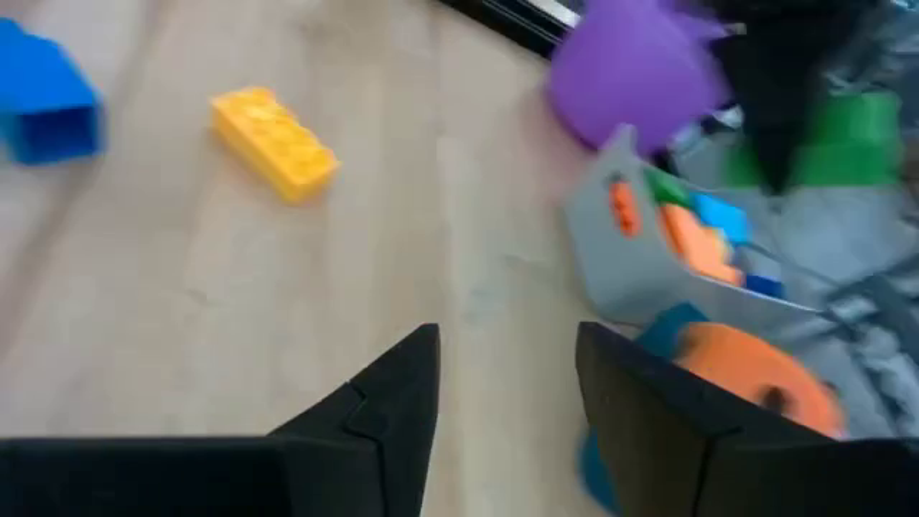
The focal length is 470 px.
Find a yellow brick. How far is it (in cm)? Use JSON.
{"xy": [256, 127], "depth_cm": 24.1}
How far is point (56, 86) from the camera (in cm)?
18.5
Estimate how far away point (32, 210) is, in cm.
18.8
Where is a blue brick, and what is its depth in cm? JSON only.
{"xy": [720, 214], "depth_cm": 38.8}
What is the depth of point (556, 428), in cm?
27.5
